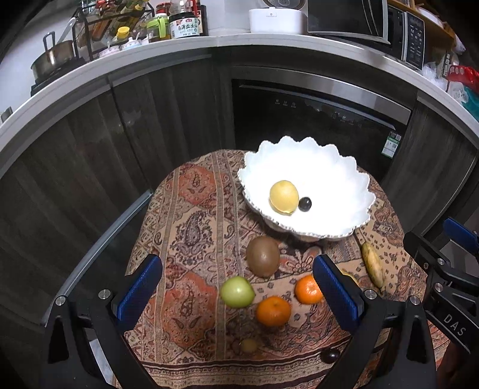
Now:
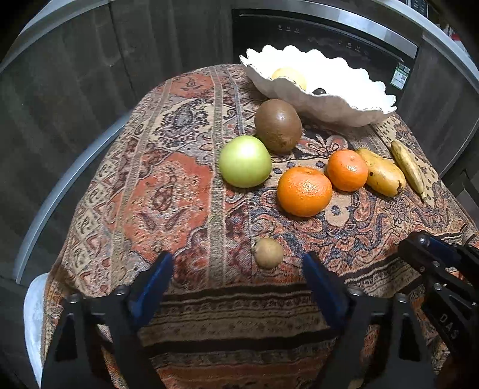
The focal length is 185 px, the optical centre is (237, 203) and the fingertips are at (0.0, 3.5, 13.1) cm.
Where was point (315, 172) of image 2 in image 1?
[281, 303]
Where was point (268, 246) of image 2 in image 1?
[248, 344]
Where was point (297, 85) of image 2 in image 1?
[280, 224]
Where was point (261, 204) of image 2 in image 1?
[247, 315]
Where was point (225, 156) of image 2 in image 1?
[224, 289]
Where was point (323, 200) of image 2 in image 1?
[284, 319]
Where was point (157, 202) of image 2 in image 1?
[183, 311]
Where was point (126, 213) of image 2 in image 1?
[162, 315]
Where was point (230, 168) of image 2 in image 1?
[228, 298]
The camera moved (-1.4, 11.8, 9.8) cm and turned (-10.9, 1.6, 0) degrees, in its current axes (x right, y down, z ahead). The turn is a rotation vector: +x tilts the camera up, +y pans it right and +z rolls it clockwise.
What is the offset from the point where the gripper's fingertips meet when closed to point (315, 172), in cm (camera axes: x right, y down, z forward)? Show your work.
Same point in image 1: (281, 303)
Lens distortion: too large to triangulate
Depth by eye ≈ 14.5 cm
Right of the camera ≈ 6.7 cm
Down from the camera ≈ -2.6 cm
Offset = (right, down, depth) - fingertips = (6.7, -2.6, 14.5) - (0.0, 3.5, 13.1) = (6.7, -6.1, 1.4) cm
Between the fingers? no
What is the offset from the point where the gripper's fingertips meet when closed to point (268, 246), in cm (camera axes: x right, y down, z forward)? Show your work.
Same point in image 1: (248, 344)
Lens distortion: too large to triangulate
Depth by eye ≈ 12.9 cm
Right of the camera = (x - centre x) · depth / focal length = (268 - 237) · 12.9 / 185 = 2.2 cm
Down from the camera = (y - centre y) · depth / focal length = (246 - 203) · 12.9 / 185 = 3.0 cm
Offset = (right, down, depth) - fingertips = (2.2, 3.0, 12.9) - (0.0, 3.5, 13.1) = (2.2, -0.5, -0.2) cm
Between the fingers? maybe
